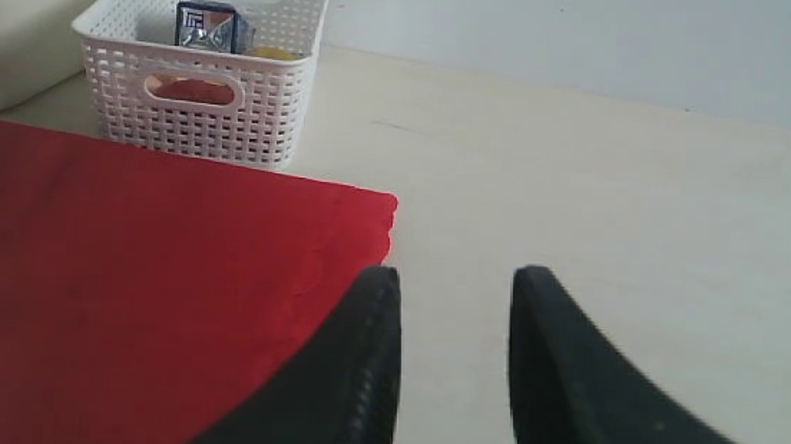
Work out how far the gripper fingertips are from the red cloth at pixel (142, 280).
Answer:
30.6 cm
